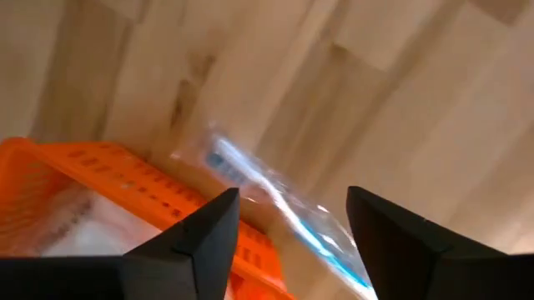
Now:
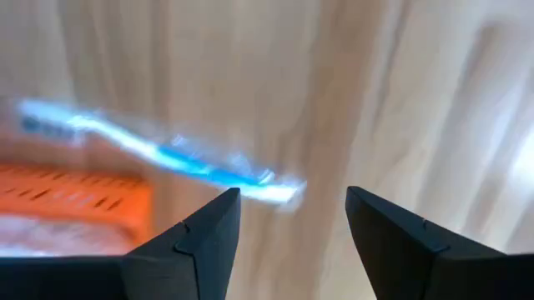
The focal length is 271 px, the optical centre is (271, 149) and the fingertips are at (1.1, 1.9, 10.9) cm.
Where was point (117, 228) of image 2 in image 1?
[264, 287]
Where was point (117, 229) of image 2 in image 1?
[264, 288]
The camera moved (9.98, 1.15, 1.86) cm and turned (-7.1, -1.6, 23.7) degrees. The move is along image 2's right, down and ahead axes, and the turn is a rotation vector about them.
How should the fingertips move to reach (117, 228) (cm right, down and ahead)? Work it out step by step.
Match in image 1: (264, 287)
Lens distortion: small
Without the rotation = (264, 287) rotated by (7.1, 1.6, -23.7) degrees = (318, 238)
Shift in x = 318 - 117 = 201 px
Pixels from centre = 318 - 271 = 47 px
Depth = (focal length × move right - pixels from centre × move ahead) / shift = (271 × 9.98 - 47 × 1.86) / 201 = (2704.58 - 87.42) / 201 = 2617.16 / 201 = 13.0 cm
Right of the camera = (x - centre x) × depth / focal length = (117 - 271) × 13.0 / 271 = -7.4 cm
Down from the camera = (y - centre y) × depth / focal length = (228 - 149) × 13.0 / 271 = 3.8 cm
Offset = (right, down, depth) - fingertips = (-7.4, 3.8, 13.0) - (1.1, 1.9, 10.9) = (-8.5, 1.9, 2.1) cm
Would the fingertips close on that exact spot? no
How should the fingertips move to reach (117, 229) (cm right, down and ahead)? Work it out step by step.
Match in image 1: (264, 288)
Lens distortion: small
Without the rotation = (264, 288) rotated by (7.1, 1.6, -23.7) degrees = (319, 239)
Shift in x = 319 - 117 = 202 px
Pixels from centre = 319 - 271 = 48 px
Depth = (focal length × move right - pixels from centre × move ahead) / shift = (271 × 9.98 - 48 × 1.86) / 202 = (2704.58 - 89.28) / 202 = 2615.3 / 202 = 12.9 cm
Right of the camera ≈ -7.5 cm
Down from the camera ≈ 3.9 cm
Offset = (right, down, depth) - fingertips = (-7.5, 3.9, 12.9) - (1.1, 1.9, 10.9) = (-8.6, 2.0, 2.0) cm
Would the fingertips close on that exact spot? no
